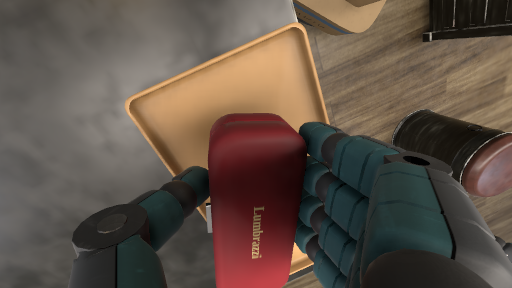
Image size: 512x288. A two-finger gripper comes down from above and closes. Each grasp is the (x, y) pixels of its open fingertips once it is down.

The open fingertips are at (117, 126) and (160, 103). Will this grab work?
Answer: Yes

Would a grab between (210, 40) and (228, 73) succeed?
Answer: Yes

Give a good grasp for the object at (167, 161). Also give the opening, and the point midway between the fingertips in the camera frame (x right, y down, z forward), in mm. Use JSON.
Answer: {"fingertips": [[204, 46], [218, 75]], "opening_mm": 27, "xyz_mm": [-40, -75, 185]}

